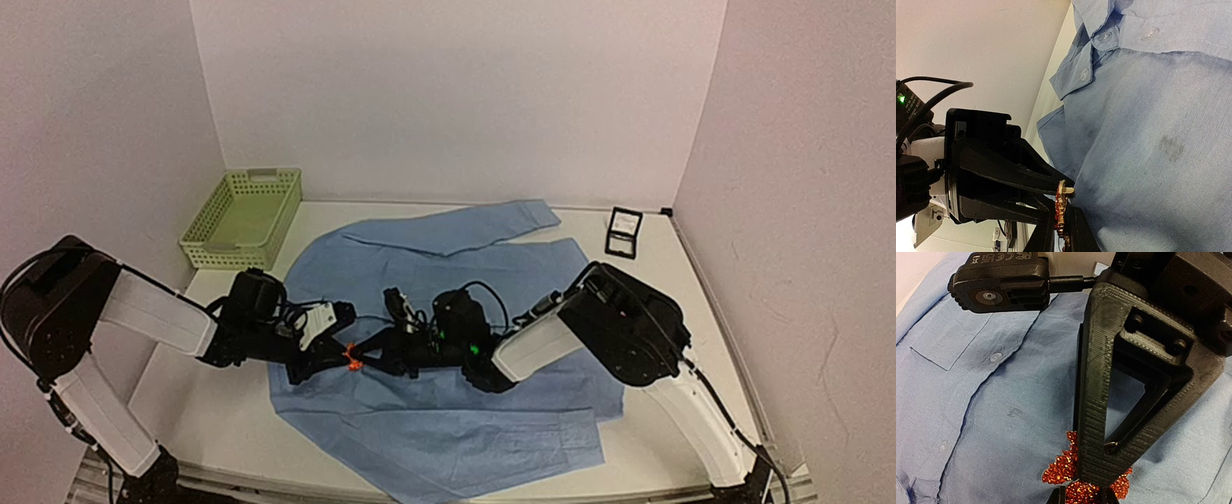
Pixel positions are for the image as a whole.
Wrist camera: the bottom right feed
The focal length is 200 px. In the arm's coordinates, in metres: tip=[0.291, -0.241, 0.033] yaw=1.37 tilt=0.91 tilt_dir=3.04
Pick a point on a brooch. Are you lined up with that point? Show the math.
Brooch: at (1082, 495)
Spot straight below the gripper: (1085, 496)
Error right in the picture ≈ 0.001 m
Error up in the picture ≈ 0.001 m
Picture right, in the arm's axes = (cos(yaw), sin(yaw)) = (cos(1.37), sin(1.37)) = (0.199, 0.980)
Picture up, in the arm's axes = (-sin(yaw), cos(yaw)) = (-0.980, 0.199)
Move = error right * picture right + error up * picture up = 0.001 * (0.199, 0.980) + 0.001 * (-0.980, 0.199) = (-0.001, 0.001) m
Target = tip + move = (0.291, -0.241) + (-0.001, 0.001) = (0.290, -0.240) m
Length of the move = sqrt((-0.001)^2 + 0.001^2) = 0.001 m
Lined up (within 0.02 m)? 0.001 < 0.02, so yes
